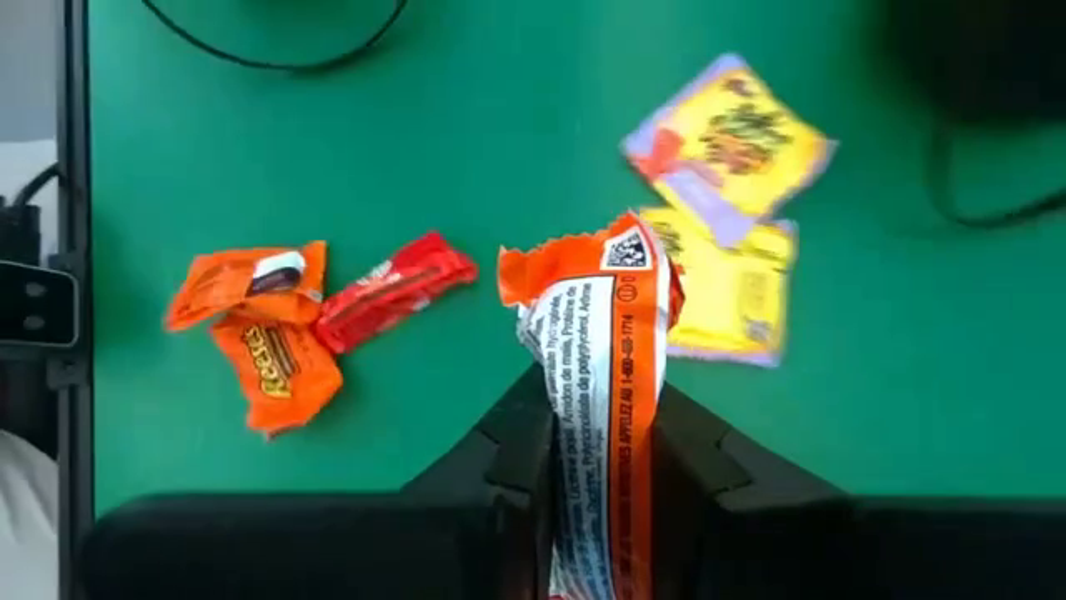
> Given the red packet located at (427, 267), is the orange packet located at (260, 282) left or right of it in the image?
left
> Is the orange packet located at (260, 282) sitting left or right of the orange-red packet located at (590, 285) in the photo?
left
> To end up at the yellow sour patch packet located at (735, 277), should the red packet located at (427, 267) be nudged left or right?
right
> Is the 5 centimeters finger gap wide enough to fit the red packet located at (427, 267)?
yes
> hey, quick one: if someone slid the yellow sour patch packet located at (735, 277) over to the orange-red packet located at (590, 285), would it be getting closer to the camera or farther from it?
closer
